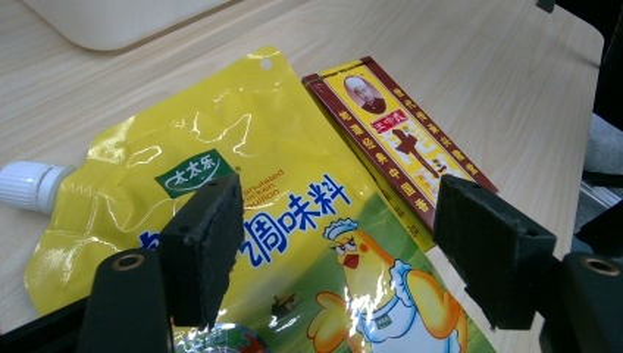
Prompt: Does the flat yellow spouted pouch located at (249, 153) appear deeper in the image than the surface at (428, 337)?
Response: Yes

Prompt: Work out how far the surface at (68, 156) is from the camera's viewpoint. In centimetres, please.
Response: Looks like 15.5cm.

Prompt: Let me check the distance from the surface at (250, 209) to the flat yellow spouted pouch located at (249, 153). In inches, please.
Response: Looks like 1.4in.

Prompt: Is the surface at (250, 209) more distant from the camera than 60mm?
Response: Yes

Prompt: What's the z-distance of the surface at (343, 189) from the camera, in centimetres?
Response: About 16.1cm.

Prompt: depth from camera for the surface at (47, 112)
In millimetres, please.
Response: 163mm.

